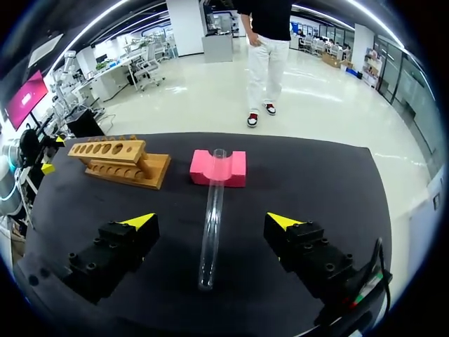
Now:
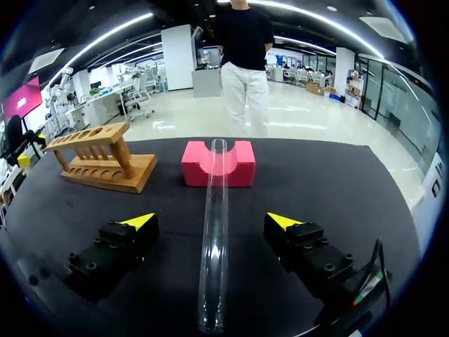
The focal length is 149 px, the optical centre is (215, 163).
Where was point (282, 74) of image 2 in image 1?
[297, 41]
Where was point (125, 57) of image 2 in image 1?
[131, 27]
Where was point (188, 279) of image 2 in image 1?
[194, 254]
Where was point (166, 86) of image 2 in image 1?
[176, 52]
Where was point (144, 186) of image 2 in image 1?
[161, 183]
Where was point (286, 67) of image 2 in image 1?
[302, 34]
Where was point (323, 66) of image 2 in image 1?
[340, 39]
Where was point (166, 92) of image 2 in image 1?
[176, 58]
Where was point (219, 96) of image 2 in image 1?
[231, 61]
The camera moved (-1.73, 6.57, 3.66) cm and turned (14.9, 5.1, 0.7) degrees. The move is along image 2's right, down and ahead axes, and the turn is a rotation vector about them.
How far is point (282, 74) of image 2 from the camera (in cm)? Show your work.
Same point in image 1: (297, 41)
Lens distortion: too large to triangulate
Depth by eye ~ 481.3 cm
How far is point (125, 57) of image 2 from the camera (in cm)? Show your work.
Same point in image 1: (131, 27)
Lens distortion: too large to triangulate
Depth by eye ~ 435.3 cm
